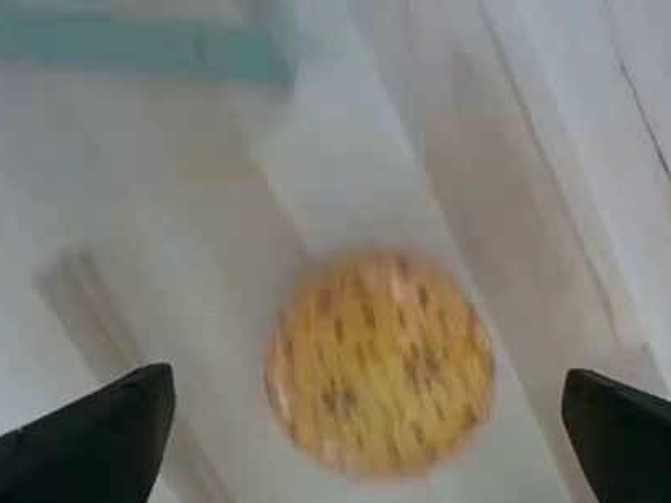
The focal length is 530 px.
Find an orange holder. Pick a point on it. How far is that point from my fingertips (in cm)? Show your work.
Where the fingertips would meet: at (372, 389), depth ≈ 10.9 cm
Orange holder: at (380, 362), depth ≈ 14.1 cm
Forward = object depth - fingertip depth = 14.1 - 10.9 = 3.2 cm
Right of the fingertips ≈ 0.5 cm
Down from the fingertips ≈ -0.2 cm
Straight-line distance = √(forward² + right² + down²) = √(3.2² + 0.5² + (-0.2)²) = 3.2 cm
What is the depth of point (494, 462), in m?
0.19
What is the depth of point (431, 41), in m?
0.16
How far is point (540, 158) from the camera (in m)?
0.17
